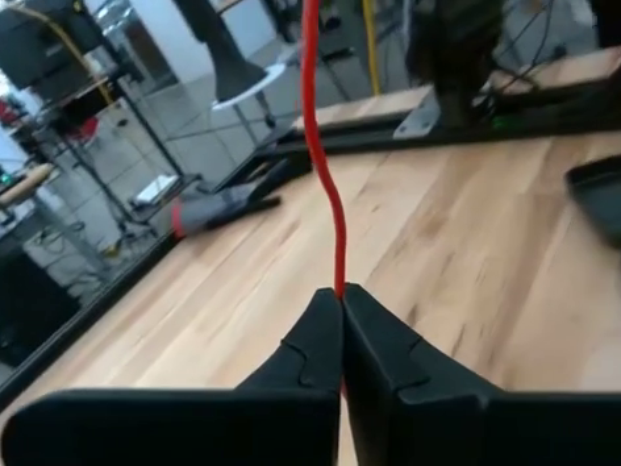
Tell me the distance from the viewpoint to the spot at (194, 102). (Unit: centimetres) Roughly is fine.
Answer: 490 centimetres
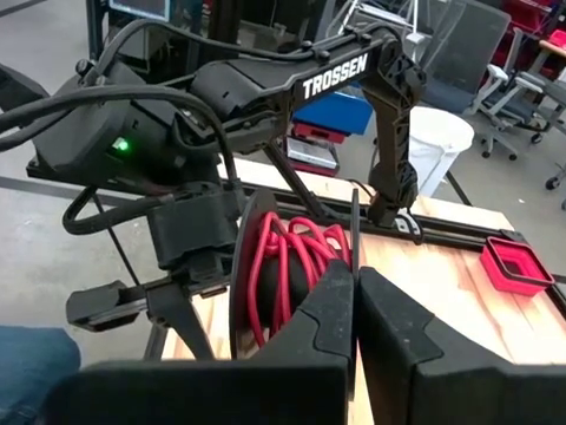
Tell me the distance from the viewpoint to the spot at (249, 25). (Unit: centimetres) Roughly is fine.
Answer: 317 centimetres
